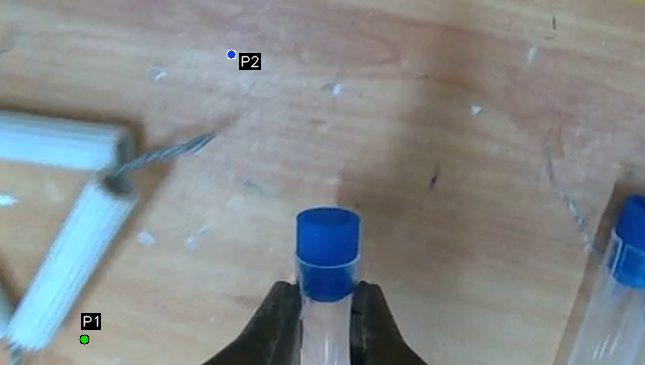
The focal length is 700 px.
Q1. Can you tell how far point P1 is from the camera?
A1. About 18.1 centimeters

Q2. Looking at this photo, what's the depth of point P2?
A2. About 14.9 centimeters

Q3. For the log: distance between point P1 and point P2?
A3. About 8.6 centimeters

